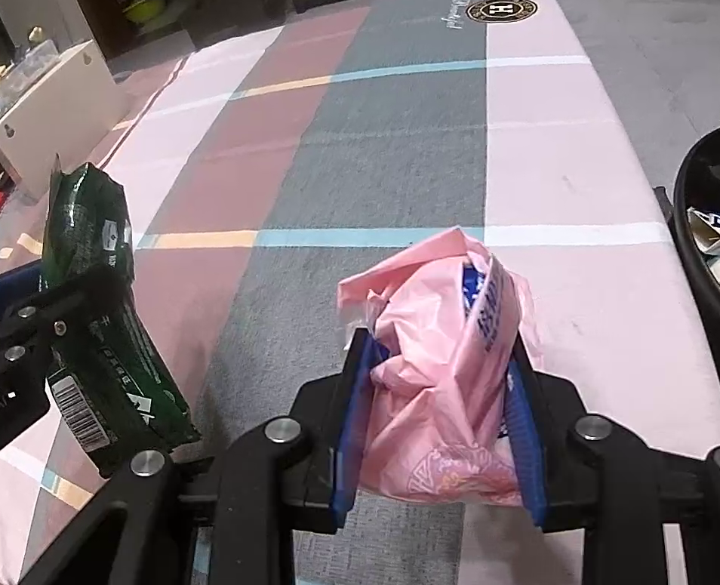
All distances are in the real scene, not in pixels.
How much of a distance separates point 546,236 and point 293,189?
18.6 centimetres

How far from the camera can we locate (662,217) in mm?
232

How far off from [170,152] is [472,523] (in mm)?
426

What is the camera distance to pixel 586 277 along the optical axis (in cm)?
22.7

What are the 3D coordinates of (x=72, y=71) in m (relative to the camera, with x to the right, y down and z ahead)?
(-0.377, -0.252, 0.454)

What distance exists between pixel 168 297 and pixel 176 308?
15mm

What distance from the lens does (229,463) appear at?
7.2 centimetres

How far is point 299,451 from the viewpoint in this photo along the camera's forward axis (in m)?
0.077

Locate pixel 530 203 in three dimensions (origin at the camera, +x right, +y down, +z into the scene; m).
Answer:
(0.104, -0.054, 0.268)

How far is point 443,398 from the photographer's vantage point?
0.089 metres

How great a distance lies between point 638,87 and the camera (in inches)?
35.93

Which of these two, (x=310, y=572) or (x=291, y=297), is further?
(x=291, y=297)

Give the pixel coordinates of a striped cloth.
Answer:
[546,157]

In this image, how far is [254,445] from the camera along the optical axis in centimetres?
7.6

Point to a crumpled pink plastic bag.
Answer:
(448, 361)

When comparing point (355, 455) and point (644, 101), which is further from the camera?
point (644, 101)

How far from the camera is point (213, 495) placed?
0.072 meters

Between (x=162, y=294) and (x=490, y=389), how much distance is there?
0.920 feet

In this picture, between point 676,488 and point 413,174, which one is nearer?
point 676,488
